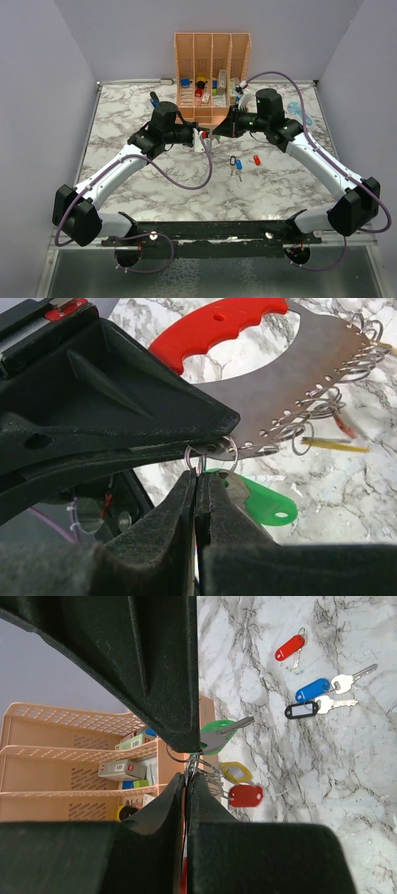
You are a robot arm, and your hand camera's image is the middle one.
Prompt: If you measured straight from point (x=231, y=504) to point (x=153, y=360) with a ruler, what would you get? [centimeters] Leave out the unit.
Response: 8.7

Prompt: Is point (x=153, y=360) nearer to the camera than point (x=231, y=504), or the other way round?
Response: point (x=231, y=504)

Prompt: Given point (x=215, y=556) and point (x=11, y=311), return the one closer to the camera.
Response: point (x=215, y=556)

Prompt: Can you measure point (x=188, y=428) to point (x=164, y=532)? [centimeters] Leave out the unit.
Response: 7.4

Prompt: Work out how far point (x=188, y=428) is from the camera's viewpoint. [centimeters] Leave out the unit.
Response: 15.4

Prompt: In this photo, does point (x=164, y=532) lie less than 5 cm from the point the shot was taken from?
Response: nope

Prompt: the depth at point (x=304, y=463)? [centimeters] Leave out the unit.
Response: 39.6

